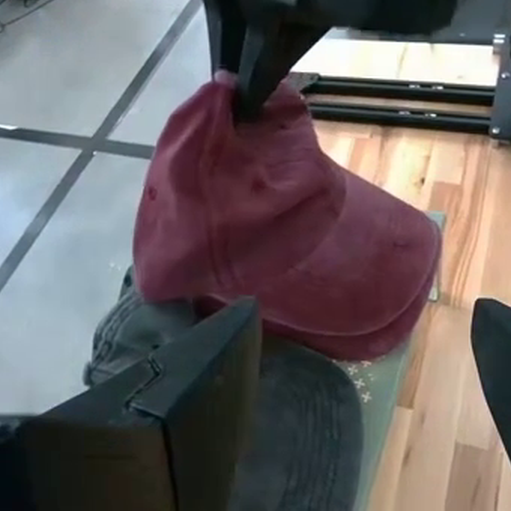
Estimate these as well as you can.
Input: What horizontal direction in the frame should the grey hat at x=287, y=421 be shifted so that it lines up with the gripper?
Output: Right.
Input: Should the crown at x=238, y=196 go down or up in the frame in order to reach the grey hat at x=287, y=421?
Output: Down.
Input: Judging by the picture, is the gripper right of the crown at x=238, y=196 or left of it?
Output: Right.
